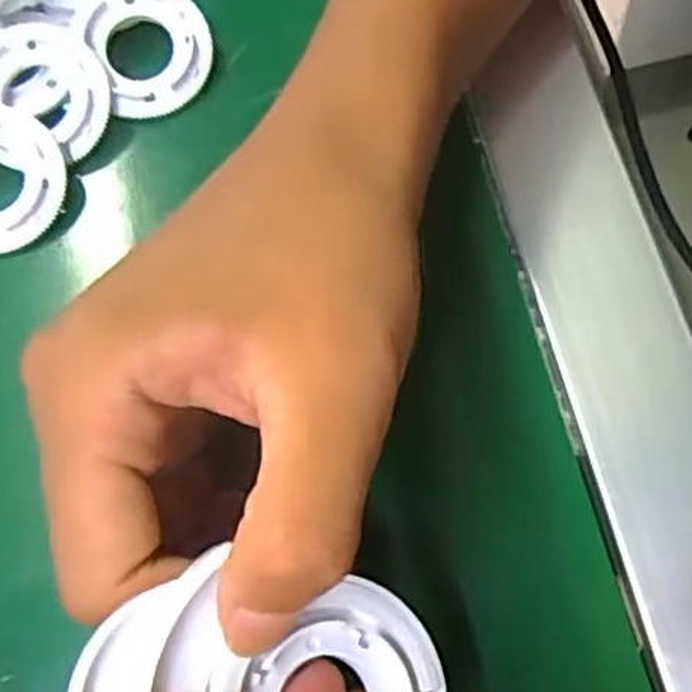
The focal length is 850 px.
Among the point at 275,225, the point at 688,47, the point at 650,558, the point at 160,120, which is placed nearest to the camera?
the point at 275,225

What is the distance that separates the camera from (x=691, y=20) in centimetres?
121.7

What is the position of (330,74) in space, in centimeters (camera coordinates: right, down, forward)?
(-0.3, -6.1, 19.8)

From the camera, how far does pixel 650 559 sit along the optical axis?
20.3cm

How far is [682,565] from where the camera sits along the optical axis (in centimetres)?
20.2

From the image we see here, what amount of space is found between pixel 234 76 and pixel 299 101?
99mm

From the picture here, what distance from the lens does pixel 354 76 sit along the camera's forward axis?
198 mm

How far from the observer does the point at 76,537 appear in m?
0.15

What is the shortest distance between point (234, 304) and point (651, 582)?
0.403 ft

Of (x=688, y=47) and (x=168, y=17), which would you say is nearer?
(x=168, y=17)

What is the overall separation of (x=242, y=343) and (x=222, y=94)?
148 millimetres

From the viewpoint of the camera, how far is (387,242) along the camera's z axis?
0.17 metres

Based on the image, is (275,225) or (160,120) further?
(160,120)

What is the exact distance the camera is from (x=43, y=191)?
259 millimetres

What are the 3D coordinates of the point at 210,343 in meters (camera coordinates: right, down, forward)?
(-0.024, 0.000, 0.157)

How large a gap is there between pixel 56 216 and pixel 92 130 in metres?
0.03

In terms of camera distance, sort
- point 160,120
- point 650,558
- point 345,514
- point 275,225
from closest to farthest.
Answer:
point 345,514
point 275,225
point 650,558
point 160,120

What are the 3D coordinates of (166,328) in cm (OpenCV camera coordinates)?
(-3.2, -0.3, 15.6)

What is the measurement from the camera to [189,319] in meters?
0.16

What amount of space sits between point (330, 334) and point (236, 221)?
32 mm

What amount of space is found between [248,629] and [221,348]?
0.05 m

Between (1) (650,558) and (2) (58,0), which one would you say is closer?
(1) (650,558)

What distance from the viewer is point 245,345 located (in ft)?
0.51
